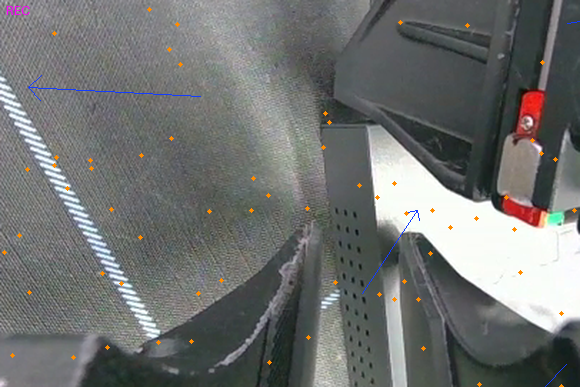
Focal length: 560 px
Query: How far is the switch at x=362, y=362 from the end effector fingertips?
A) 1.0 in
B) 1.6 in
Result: B) 1.6 in
